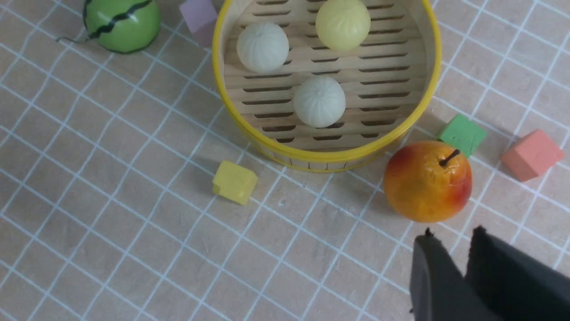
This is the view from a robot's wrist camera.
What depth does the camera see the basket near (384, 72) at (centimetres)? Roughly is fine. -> 42
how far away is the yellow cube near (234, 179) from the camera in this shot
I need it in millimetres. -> 402
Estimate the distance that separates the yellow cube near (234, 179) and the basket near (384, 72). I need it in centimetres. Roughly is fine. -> 19
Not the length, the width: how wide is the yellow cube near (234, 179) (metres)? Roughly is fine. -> 0.04
